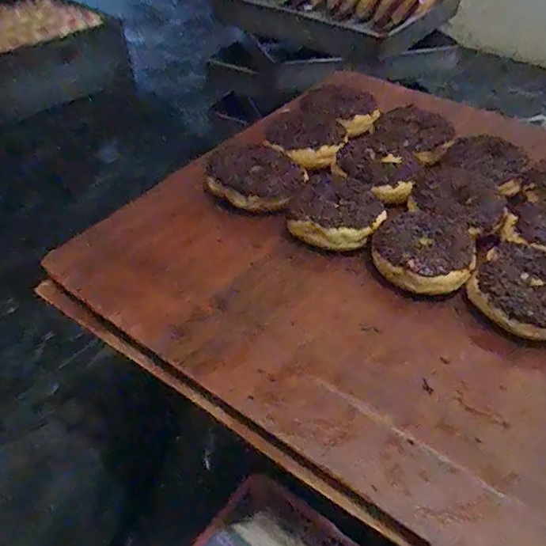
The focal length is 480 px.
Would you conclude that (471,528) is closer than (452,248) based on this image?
Yes

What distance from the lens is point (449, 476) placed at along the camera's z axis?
0.306 metres

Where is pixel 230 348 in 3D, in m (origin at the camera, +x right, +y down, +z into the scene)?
(-0.033, 0.059, 0.376)

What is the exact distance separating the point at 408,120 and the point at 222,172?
237 millimetres

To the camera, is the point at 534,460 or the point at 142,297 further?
the point at 142,297

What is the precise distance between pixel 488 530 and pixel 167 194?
41.1 centimetres

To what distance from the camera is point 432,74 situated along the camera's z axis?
108.2 cm

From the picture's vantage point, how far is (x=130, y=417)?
576mm

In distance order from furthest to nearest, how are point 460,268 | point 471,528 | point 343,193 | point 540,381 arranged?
point 343,193, point 460,268, point 540,381, point 471,528

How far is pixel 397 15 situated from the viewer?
3.448ft

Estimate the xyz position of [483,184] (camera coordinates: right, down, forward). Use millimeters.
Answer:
(217, -91, 496)

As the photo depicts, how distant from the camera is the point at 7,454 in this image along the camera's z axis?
50.3 centimetres

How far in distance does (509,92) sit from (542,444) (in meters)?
1.852

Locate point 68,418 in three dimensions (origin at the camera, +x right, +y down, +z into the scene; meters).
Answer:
(-0.232, 0.165, 0.544)

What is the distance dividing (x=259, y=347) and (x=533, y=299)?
0.722 feet

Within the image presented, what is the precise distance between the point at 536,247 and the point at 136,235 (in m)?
0.370

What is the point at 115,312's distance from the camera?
398mm

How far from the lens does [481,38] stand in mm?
2090

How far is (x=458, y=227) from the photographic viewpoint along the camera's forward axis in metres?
0.444

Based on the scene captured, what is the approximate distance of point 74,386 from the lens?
54.3 centimetres

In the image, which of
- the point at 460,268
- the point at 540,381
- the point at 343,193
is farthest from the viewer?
the point at 343,193

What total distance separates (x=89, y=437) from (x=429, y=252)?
1.407ft

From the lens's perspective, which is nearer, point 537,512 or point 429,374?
point 537,512
